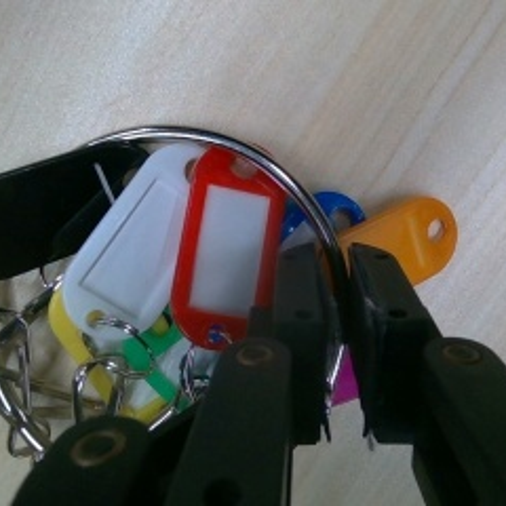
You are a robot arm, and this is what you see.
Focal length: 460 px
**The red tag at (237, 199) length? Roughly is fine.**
37 mm

